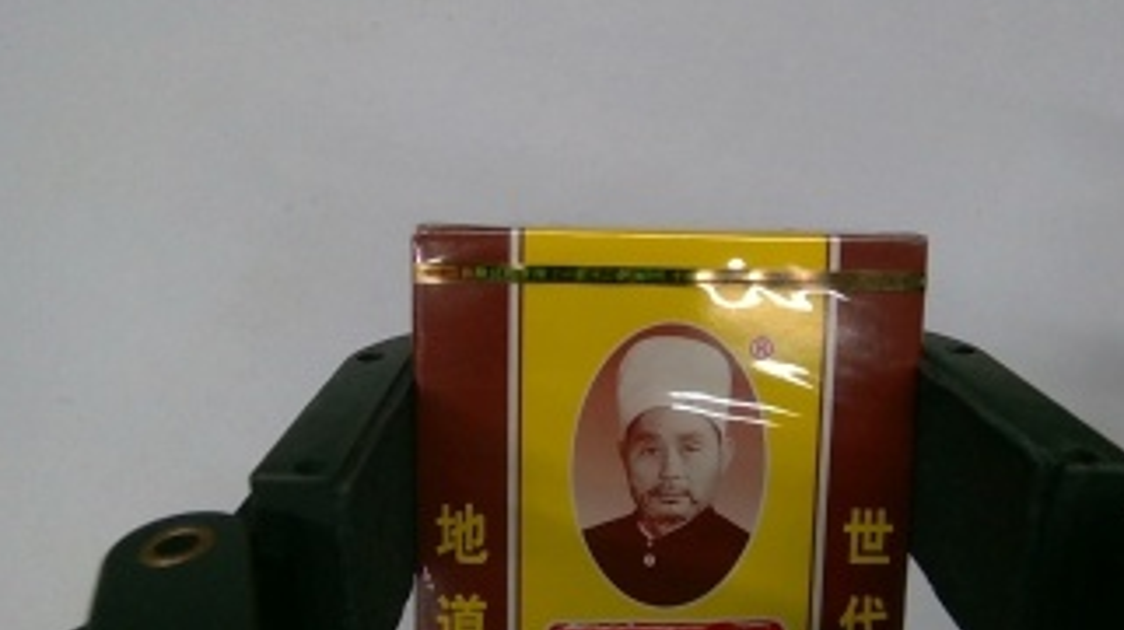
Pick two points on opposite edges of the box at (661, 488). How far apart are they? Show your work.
Actual size ≈ 5.5 cm
Endpoints: (421, 488), (908, 488)
Size in the image = 908 - 421 = 487 px
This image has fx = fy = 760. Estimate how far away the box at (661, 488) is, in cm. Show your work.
Distance from the camera = focal length * actual size / size in the image = 760 * 5.5 / 487 = 8.6 cm
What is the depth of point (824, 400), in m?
0.085
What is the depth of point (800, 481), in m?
0.085
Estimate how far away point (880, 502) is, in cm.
8.6
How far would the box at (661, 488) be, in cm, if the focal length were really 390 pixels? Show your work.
Distance from the camera = focal length * actual size / size in the image = 390 * 5.5 / 487 = 4.4 cm
